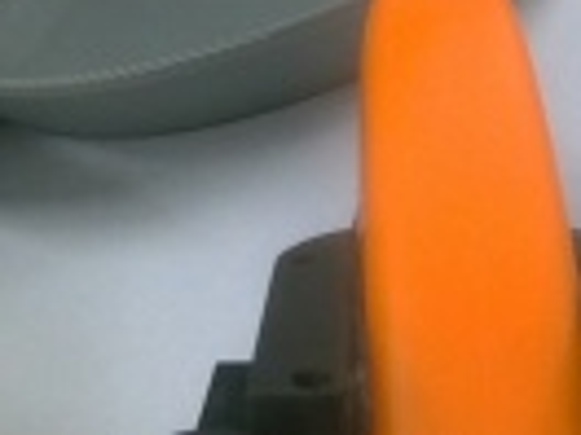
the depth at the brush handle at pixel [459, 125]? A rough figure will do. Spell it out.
Ninety-one millimetres
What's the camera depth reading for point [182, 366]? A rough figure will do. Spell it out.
One hundred eighty-six millimetres
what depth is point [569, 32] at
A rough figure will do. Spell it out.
Two hundred twenty-eight millimetres
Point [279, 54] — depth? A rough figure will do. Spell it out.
Two hundred sixteen millimetres
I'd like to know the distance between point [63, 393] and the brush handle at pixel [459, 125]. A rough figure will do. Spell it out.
One hundred twenty-three millimetres
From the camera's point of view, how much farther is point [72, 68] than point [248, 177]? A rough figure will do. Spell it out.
Fifty-one millimetres
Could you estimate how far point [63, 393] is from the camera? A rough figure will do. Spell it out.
One hundred eighty-nine millimetres
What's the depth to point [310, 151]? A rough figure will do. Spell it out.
Two hundred twenty-two millimetres
